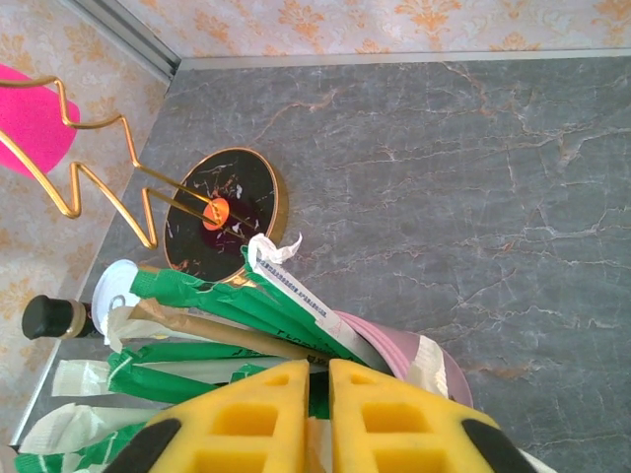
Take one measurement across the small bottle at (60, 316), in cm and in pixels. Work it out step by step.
Physical span ≈ 3.8 cm
Endpoints: (60, 300), (61, 338)
Apparent span = √((61 − 60)² + (338 − 300)²) = 38 px
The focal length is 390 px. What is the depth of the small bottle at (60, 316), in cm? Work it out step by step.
Distance = focal length × physical span / apparent span = 390 × 3.8 / 38 = 39.0 cm
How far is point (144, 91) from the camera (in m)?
0.60
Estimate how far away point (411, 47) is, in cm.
39.2
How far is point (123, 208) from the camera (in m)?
0.28
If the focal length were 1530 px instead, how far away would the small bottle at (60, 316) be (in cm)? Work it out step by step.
Distance = focal length × physical span / apparent span = 1530 × 3.8 / 38 = 153.0 cm
